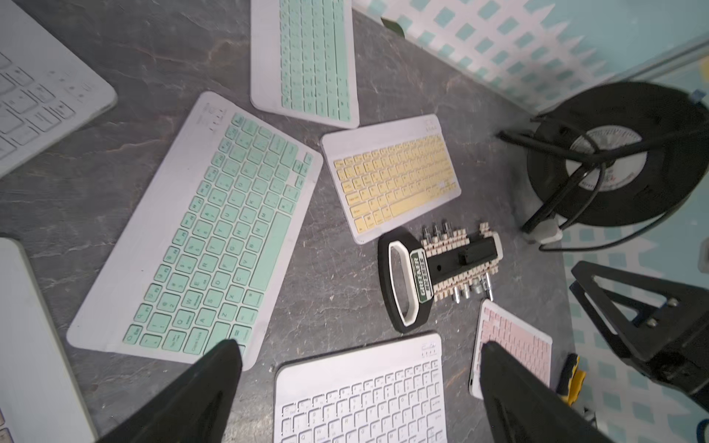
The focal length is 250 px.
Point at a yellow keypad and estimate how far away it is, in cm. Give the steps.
Pixel: (392, 179)
Edge pixels: (386, 147), (408, 210)
Size in the image = sqrt((408 - 386)^2 + (210 - 147)^2) = 67 px
Real size ≈ 9.9 cm
Depth = focal length * real size / size in the image = 250 * 9.9 / 67 = 36.9 cm
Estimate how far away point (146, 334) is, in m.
0.22
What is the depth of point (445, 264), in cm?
40.2
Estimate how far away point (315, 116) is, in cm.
33.4
